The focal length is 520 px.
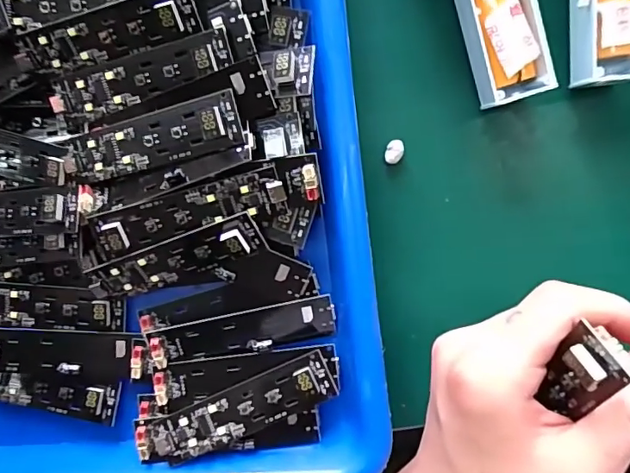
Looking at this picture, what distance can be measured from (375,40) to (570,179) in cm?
11.8

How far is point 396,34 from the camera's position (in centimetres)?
26.2

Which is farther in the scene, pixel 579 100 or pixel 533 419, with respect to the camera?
pixel 579 100

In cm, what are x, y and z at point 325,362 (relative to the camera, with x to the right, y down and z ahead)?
(0.5, 6.1, 25.2)

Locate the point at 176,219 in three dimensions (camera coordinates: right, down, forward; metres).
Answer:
(-0.064, -0.008, 0.233)

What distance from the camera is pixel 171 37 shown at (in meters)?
0.224

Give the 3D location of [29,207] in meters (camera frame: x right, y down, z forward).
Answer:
(-0.145, -0.015, 0.251)

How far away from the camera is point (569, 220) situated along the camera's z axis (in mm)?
261

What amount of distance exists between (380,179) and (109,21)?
0.484 feet

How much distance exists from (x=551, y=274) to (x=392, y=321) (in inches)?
3.18

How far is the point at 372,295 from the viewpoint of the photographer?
239mm

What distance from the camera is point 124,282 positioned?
0.825ft

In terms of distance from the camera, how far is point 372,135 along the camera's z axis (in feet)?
0.862

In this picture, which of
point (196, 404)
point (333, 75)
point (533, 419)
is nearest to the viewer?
point (533, 419)

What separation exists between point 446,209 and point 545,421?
0.105 metres

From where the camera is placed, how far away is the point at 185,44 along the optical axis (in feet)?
0.729

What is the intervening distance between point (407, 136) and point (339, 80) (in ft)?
0.165

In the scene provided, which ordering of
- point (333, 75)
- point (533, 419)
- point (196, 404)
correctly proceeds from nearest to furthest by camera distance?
point (533, 419)
point (333, 75)
point (196, 404)

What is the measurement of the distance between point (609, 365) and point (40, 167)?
25.5cm

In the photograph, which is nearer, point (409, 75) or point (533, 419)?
point (533, 419)

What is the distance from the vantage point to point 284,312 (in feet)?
0.834

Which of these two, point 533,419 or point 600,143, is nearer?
point 533,419

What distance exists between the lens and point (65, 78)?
0.239 m
